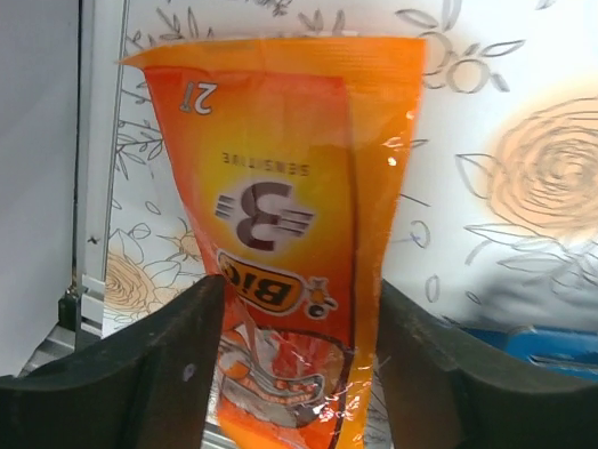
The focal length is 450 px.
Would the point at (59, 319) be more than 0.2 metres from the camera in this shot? yes
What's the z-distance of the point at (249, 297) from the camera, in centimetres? 13.2 centimetres
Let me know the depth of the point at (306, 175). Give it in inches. 4.3 inches
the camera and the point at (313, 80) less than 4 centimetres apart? no
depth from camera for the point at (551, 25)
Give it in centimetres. 9.4 centimetres
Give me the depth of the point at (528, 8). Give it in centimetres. 9.3 centimetres
